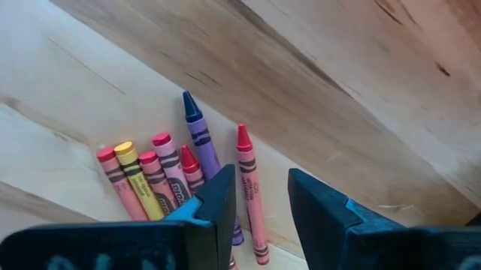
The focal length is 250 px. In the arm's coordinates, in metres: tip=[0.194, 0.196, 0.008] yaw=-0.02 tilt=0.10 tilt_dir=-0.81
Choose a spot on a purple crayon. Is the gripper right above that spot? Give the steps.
Purple crayon: pixel (194, 117)
Where the gripper would land: (262, 155)
Offset right in the picture ~ -0.032 m
Offset up in the picture ~ 0.023 m
Picture right, in the arm's axes = (cos(yaw), sin(yaw)) = (cos(-0.02), sin(-0.02)) = (1.000, -0.020)
Picture up, in the arm's axes = (-sin(yaw), cos(yaw)) = (0.020, 1.000)
Move = offset right * picture right + offset up * picture up = -0.032 * (1.000, -0.020) + 0.023 * (0.020, 1.000) = (-0.032, 0.024) m
Target = tip + move = (0.194, 0.196) + (-0.032, 0.024) = (0.162, 0.220) m
Distance to move = sqrt((-0.032)**2 + 0.024**2) = 0.040 m
Lined up (within 0.02 m)? 0.040 >= 0.02, so no
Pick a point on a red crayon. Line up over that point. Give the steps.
Red crayon: pixel (246, 157)
Where the gripper would land: (262, 155)
Offset right in the picture ~ -0.009 m
Offset up in the picture ~ 0.003 m
Picture right, in the arm's axes = (cos(yaw), sin(yaw)) = (cos(-0.02), sin(-0.02)) = (1.000, -0.020)
Picture up, in the arm's axes = (-sin(yaw), cos(yaw)) = (0.020, 1.000)
Move = offset right * picture right + offset up * picture up = -0.009 * (1.000, -0.020) + 0.003 * (0.020, 1.000) = (-0.009, 0.003) m
Target = tip + move = (0.194, 0.196) + (-0.009, 0.003) = (0.185, 0.199) m
Distance to move = sqrt((-0.009)**2 + 0.003**2) = 0.009 m
Lined up already (within 0.02 m)? 0.009 < 0.02, so yes
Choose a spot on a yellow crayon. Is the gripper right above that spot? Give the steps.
Yellow crayon: pixel (125, 153)
Where the gripper would land: (262, 155)
Offset right in the picture ~ -0.064 m
Offset up in the picture ~ 0.008 m
Picture right, in the arm's axes = (cos(yaw), sin(yaw)) = (cos(-0.02), sin(-0.02)) = (1.000, -0.020)
Picture up, in the arm's axes = (-sin(yaw), cos(yaw)) = (0.020, 1.000)
Move = offset right * picture right + offset up * picture up = -0.064 * (1.000, -0.020) + 0.008 * (0.020, 1.000) = (-0.064, 0.009) m
Target = tip + move = (0.194, 0.196) + (-0.064, 0.009) = (0.130, 0.205) m
Distance to move = sqrt((-0.064)**2 + 0.009**2) = 0.065 m
Lined up (within 0.02 m)? 0.065 >= 0.02, so no
